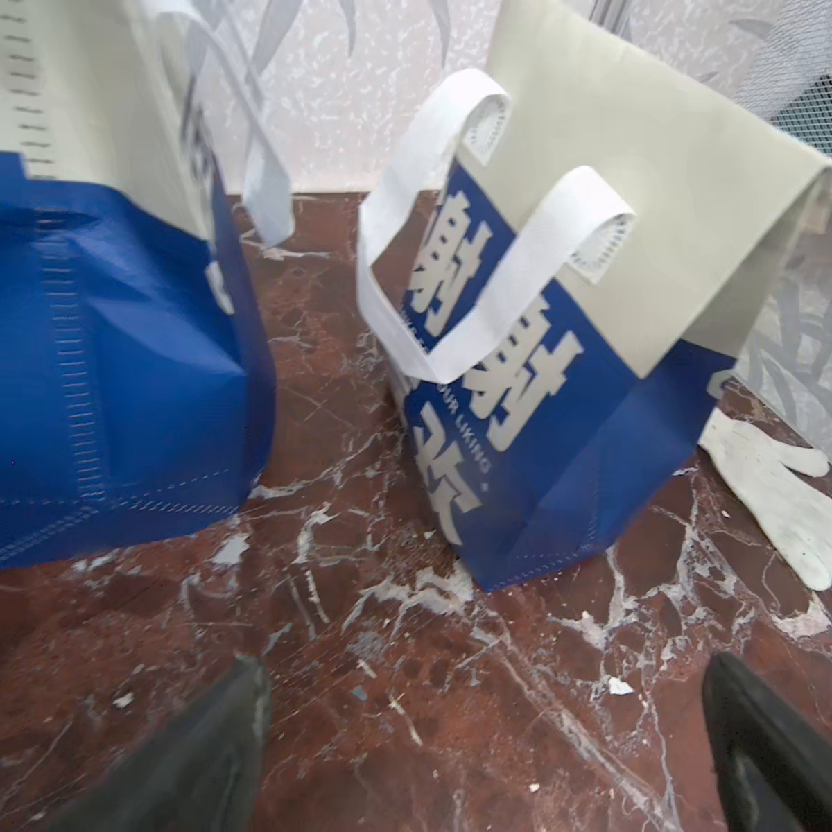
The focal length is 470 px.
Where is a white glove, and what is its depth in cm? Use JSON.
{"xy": [814, 530], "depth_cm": 43.7}
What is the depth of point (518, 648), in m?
0.290
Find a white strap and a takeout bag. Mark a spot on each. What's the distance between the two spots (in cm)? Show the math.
White strap: at (582, 215), depth ≈ 17.3 cm
Takeout bag: at (629, 203), depth ≈ 17.3 cm
Offset in the image plane ≈ 1.8 cm
Depth offset = 17.3 - 17.3 = 0.0 cm
Straight-line distance = √(offset in the image plane² + depth offset²) = √(1.8² + 0.0²) = 1.8 cm
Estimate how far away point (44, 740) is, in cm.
20.2
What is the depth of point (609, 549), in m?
0.358
